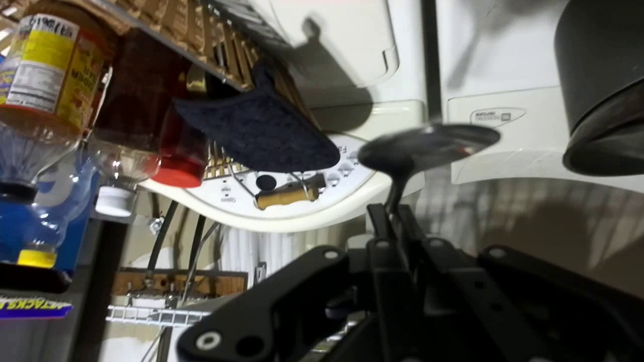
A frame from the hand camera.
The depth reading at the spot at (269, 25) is 37.3 cm.
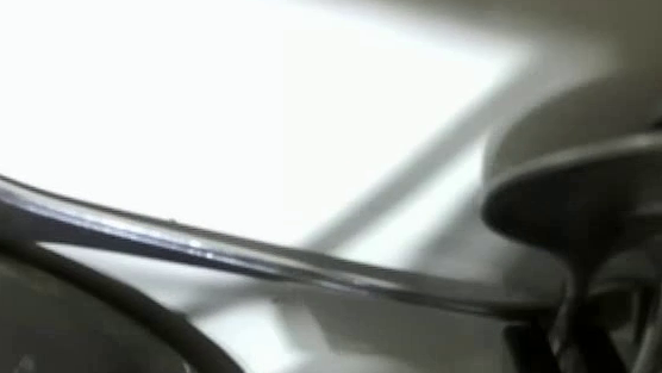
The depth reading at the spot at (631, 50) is 10.5 cm.
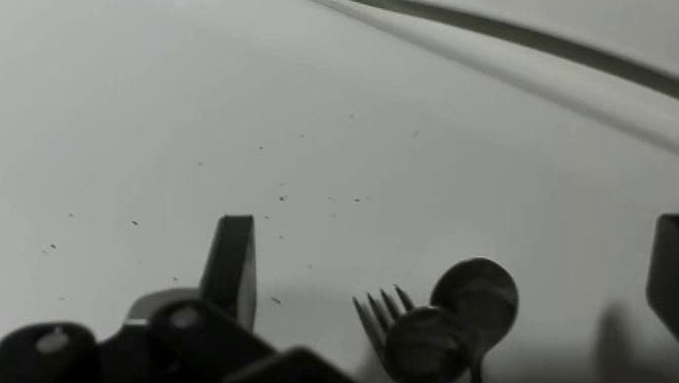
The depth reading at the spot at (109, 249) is 34.5 cm.
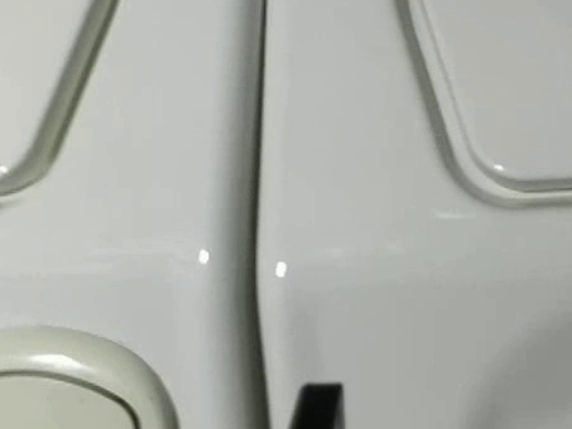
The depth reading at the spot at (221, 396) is 39.1 cm.
